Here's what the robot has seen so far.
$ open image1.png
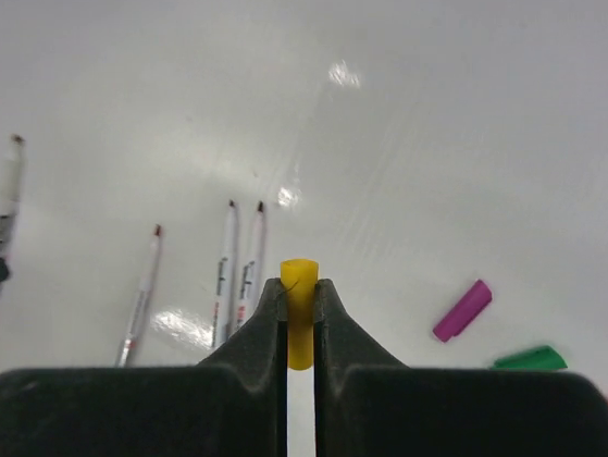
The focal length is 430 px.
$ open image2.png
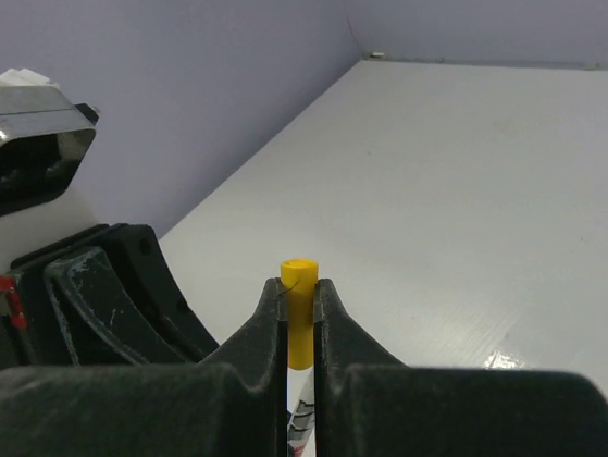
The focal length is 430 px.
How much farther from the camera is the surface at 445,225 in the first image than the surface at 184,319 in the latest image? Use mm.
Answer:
69 mm.
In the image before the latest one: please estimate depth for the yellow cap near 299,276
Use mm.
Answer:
Roughly 135 mm.
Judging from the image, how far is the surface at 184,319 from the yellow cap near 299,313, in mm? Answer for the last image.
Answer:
Roughly 82 mm.
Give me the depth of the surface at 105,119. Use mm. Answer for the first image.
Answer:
Roughly 298 mm.
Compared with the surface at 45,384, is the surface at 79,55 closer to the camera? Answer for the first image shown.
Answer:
Nope.
